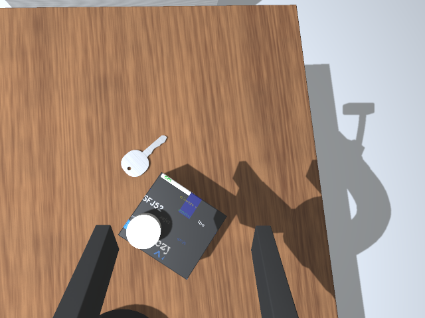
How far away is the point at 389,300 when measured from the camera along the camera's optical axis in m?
1.031

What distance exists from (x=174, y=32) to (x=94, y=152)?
170mm

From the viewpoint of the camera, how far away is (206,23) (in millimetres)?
311

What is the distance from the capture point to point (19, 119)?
0.877 feet

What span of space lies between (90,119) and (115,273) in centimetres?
16.8

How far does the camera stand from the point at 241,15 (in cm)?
31.9

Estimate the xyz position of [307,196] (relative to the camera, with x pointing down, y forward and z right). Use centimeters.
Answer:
(4.5, 31.0, 11.2)

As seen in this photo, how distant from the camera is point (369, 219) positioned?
1.051 m

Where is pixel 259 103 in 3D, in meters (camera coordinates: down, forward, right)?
(-0.068, 0.312, 0.056)

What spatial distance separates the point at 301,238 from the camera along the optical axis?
30.4cm

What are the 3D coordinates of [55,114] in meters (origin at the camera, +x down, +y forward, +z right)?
(-0.049, 0.274, -0.172)

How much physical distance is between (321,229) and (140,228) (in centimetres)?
21.1

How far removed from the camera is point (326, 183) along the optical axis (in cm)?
103.6

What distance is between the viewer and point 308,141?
0.317m

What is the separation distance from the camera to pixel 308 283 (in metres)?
0.300

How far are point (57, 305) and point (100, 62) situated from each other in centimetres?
26.3
